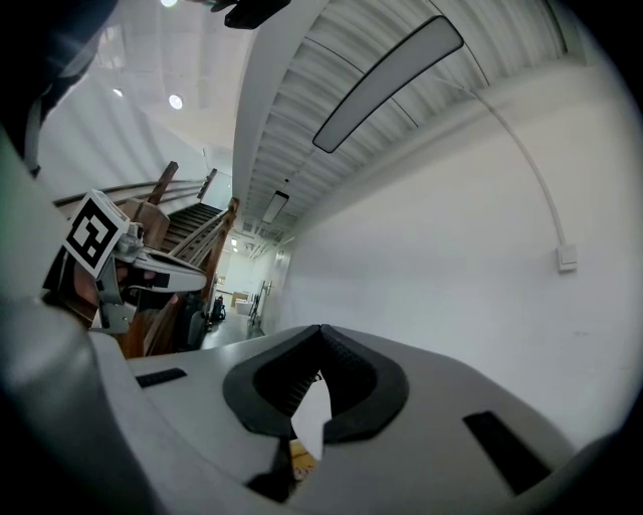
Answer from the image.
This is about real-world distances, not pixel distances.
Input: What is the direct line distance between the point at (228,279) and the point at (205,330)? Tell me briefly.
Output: I'd say 2.25 m.
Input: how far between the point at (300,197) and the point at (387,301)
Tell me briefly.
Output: About 2.15 m.
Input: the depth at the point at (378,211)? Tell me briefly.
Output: The depth is 1.16 m.
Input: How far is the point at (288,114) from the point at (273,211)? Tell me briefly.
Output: Roughly 1.49 m.
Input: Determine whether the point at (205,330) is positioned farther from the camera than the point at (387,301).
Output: Yep
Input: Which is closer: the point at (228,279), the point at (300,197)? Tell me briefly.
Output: The point at (300,197), it seems.
